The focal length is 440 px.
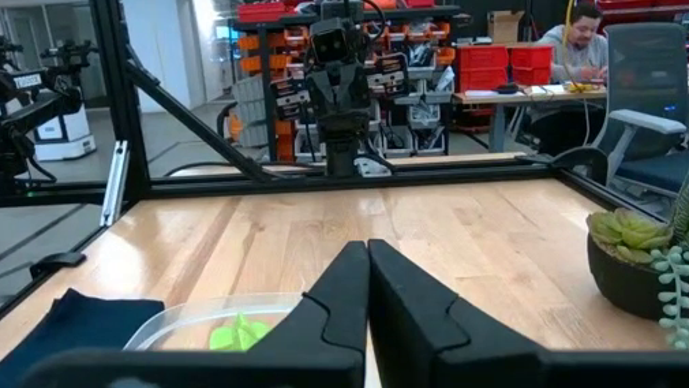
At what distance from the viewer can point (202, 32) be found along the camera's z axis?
4788 mm

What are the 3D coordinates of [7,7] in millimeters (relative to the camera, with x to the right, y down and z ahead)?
(-3298, -1821, 4056)

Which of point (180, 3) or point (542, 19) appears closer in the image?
point (542, 19)

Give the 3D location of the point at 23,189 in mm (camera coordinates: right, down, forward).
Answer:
(-563, -8, 739)

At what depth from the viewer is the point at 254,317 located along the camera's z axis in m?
0.35

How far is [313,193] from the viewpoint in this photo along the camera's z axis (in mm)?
738

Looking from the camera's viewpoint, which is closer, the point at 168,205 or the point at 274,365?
the point at 274,365

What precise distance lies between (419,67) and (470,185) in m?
1.53

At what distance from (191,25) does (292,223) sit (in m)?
4.82

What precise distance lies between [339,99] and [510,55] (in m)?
2.28

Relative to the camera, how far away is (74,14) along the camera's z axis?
4.16 m

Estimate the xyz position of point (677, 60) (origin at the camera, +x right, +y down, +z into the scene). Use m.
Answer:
(1.490, -0.598, 2.027)

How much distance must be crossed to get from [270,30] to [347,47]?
228.2 cm

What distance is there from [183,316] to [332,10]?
17.52 inches

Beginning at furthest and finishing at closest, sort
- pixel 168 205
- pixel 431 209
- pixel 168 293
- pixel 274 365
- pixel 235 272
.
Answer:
1. pixel 168 205
2. pixel 431 209
3. pixel 235 272
4. pixel 168 293
5. pixel 274 365

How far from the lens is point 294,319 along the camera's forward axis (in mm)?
66

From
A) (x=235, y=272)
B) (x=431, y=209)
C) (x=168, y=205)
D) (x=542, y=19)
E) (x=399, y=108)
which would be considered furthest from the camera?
(x=542, y=19)

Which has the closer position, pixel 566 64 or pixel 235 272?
pixel 235 272

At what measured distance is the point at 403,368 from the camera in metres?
0.07

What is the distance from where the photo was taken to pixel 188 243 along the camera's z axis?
0.57 meters

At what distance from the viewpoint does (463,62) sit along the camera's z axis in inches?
92.20

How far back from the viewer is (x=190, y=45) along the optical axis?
15.610ft

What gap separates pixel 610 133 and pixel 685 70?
1.913ft
